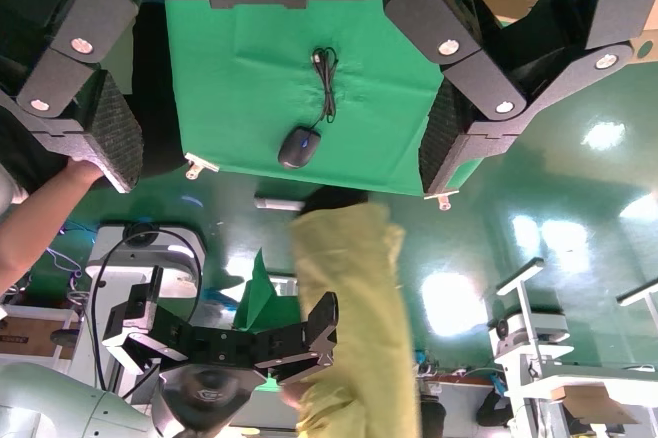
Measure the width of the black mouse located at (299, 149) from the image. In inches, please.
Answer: 2.3 in
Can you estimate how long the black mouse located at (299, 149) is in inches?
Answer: 3.5 in
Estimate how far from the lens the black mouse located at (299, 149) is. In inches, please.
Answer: 31.2 in
